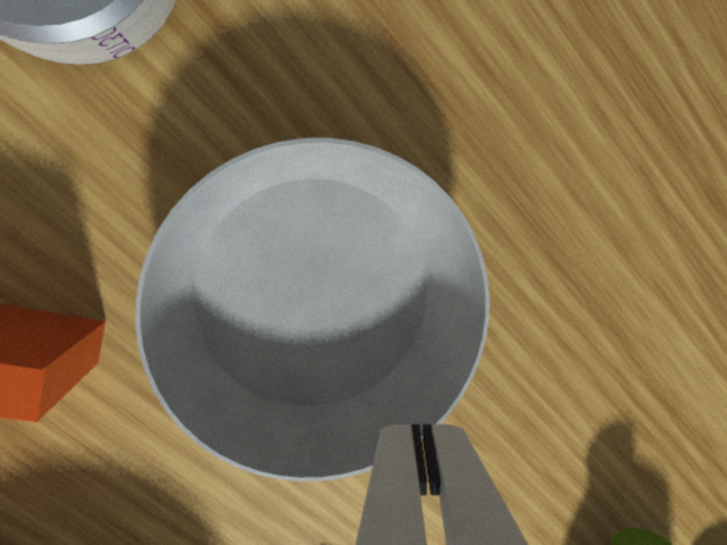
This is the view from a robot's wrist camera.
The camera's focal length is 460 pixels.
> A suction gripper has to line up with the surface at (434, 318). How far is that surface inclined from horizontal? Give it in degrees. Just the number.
58
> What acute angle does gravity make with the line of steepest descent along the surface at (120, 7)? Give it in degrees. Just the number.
45
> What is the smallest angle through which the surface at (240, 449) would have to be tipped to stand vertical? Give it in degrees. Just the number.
4
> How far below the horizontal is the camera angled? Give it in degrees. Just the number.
76
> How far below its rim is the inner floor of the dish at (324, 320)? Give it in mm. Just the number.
40
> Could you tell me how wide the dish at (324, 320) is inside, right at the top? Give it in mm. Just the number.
130
